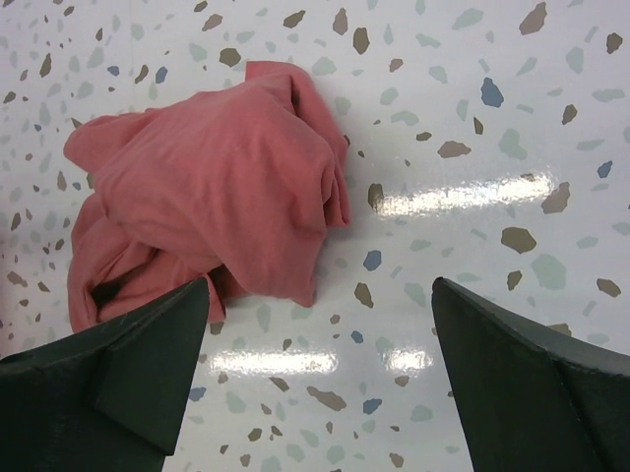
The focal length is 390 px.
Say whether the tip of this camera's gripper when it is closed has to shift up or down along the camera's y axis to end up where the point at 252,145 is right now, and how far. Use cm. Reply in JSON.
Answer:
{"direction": "up", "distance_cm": 7.2}

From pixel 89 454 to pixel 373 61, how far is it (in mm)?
285

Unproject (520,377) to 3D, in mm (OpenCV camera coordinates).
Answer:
(43, 29, 84)

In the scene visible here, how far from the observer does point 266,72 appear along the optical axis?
0.988ft

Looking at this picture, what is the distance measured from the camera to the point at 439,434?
26.0 cm

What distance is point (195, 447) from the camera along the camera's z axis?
0.319m

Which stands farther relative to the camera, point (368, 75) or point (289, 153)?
point (368, 75)

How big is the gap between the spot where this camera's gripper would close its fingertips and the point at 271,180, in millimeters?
90

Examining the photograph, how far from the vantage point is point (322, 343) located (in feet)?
0.945

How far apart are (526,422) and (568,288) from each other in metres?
0.193

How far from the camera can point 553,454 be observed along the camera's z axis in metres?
0.073

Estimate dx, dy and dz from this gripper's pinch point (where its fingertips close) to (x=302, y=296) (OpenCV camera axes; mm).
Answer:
(-13, 21, 125)

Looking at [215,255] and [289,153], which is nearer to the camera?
[289,153]

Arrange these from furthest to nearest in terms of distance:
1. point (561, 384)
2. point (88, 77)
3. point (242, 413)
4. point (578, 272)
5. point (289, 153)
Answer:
point (88, 77), point (242, 413), point (578, 272), point (289, 153), point (561, 384)

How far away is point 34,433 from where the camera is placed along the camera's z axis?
61mm

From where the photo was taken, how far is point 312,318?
0.291 metres

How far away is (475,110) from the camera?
260 mm

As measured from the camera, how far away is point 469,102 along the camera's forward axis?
261mm

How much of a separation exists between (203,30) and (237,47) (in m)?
0.040

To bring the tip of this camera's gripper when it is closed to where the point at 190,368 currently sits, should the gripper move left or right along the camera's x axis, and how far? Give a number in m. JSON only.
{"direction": "left", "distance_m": 0.043}

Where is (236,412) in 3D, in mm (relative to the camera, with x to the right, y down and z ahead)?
(-69, 137, 309)

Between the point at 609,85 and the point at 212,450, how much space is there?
1.268 ft

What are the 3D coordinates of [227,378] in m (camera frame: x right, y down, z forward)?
(-0.077, 0.110, 0.312)

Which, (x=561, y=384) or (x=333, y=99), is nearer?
(x=561, y=384)

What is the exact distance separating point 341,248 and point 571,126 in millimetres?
169

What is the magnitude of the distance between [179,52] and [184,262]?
20.1 centimetres

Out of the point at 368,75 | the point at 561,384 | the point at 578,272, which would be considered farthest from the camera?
the point at 368,75
